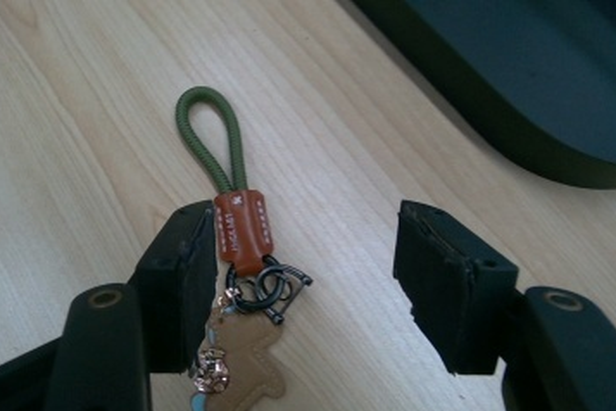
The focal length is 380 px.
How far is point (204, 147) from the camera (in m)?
0.196
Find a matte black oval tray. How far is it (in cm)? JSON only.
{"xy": [528, 63], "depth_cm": 21.4}
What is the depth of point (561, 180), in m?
0.192
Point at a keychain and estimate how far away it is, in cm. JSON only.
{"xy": [237, 375], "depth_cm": 16.7}
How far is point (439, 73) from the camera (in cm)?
20.1
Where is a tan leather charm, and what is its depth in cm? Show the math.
Location: (242, 221)
Opposite edges: (240, 190), (249, 274)
Size in the image = sqrt((249 - 240)**2 + (274 - 190)**2) = 84 px
Actual size ~ 4.0 cm
Distance from the camera = focal length * actual size / size in the image = 380 * 4.0 / 84 = 18.1 cm
